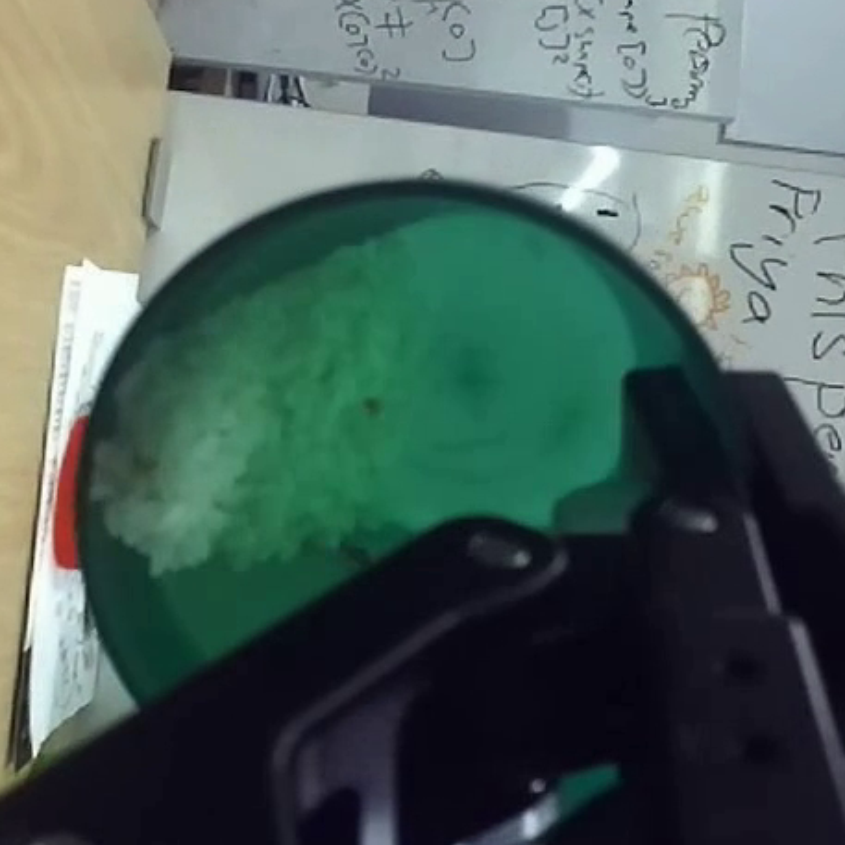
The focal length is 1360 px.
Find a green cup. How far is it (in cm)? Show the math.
Pixel: (378, 357)
Endpoints: (80, 503), (662, 290)
Span in pixels = sqrt((662 - 80)**2 + (503 - 290)**2) = 620 px
Physical span ~ 7.5 cm
Distance = focal length * physical span / span in pixels = 1360 * 7.5 / 620 = 16.5 cm
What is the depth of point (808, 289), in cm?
115.7
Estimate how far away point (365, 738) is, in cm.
10.1
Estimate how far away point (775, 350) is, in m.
1.154
